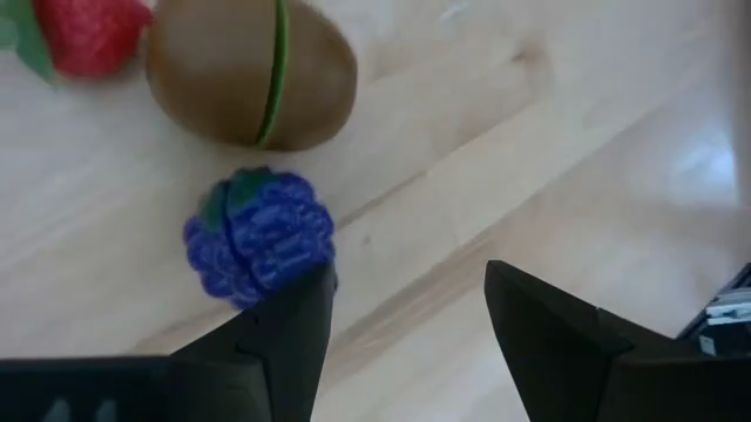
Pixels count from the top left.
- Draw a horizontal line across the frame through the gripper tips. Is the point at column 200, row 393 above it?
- no
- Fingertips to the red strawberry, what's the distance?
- 11.3 centimetres
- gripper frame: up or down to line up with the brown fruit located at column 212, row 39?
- up
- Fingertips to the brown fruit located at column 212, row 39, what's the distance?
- 8.7 centimetres
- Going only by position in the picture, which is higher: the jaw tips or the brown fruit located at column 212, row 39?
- the brown fruit located at column 212, row 39
